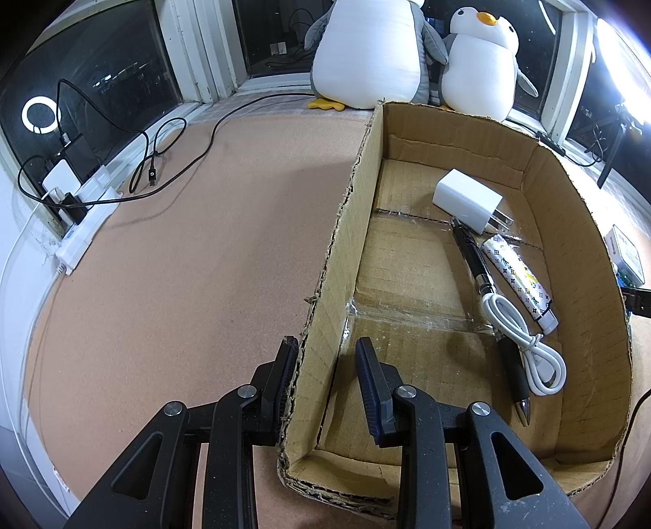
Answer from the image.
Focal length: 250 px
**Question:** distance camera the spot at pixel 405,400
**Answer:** around 7.2 centimeters

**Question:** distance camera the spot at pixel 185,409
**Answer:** around 6.4 centimeters

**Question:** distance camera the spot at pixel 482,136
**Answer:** around 17.1 centimeters

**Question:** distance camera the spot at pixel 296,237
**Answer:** around 18.1 centimeters

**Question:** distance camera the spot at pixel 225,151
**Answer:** around 26.3 centimeters

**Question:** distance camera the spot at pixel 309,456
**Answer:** around 8.7 centimeters

